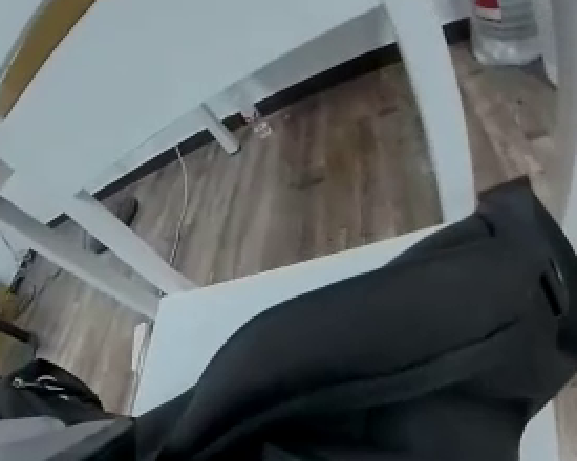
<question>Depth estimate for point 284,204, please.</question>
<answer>Looks like 44.3 inches.</answer>
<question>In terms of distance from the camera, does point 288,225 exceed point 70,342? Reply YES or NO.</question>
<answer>NO</answer>
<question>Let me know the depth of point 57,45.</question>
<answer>Estimated at 7.2 inches.</answer>
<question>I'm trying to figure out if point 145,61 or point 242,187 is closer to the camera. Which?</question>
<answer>Point 145,61 is nearer.</answer>
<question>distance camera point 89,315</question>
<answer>Looks like 53.4 inches.</answer>
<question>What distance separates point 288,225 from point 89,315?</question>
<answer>Looks like 44.7 inches.</answer>
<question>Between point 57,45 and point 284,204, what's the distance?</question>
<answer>It comes to 37.6 inches.</answer>
